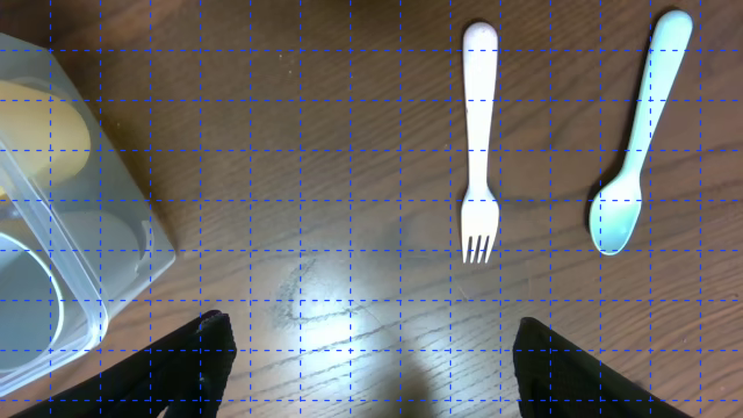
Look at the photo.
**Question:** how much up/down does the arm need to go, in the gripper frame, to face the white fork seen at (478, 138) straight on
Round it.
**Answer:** Up: 1 centimetre

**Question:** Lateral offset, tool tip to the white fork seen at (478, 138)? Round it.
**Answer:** Right: 7 centimetres

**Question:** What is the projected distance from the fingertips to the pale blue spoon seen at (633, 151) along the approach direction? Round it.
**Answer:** Roughly 17 centimetres

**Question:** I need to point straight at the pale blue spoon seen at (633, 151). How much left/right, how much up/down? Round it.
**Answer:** Right: 17 centimetres / up: 0 centimetres

